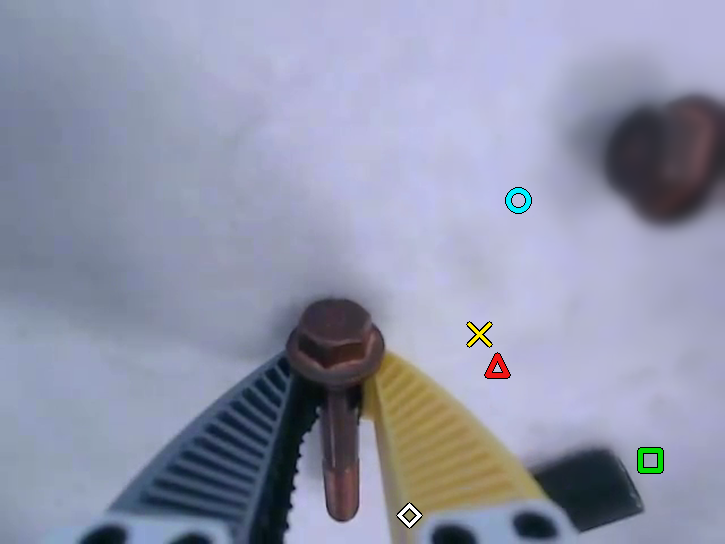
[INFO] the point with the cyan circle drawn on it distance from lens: 10 centimetres
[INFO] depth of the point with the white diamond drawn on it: 8 centimetres
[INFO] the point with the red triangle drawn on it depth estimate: 13 centimetres
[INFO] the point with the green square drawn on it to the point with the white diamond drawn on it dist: 10 centimetres
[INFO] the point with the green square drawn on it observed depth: 15 centimetres
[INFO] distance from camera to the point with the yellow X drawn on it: 12 centimetres
